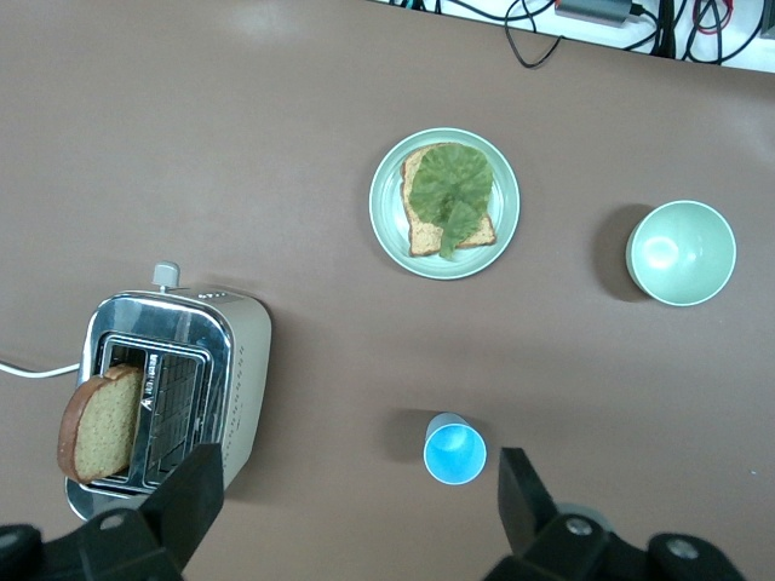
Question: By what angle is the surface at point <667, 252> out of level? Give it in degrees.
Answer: 8

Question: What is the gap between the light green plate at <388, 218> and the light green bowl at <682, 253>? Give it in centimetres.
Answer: 14

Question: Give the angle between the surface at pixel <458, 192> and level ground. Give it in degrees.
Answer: 4

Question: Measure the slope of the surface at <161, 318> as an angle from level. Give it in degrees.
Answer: 3

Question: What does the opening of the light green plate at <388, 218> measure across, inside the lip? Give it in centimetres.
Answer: 19

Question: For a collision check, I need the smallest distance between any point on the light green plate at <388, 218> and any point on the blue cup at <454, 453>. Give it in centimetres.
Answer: 18

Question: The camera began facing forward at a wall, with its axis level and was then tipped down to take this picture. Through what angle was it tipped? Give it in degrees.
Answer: 88

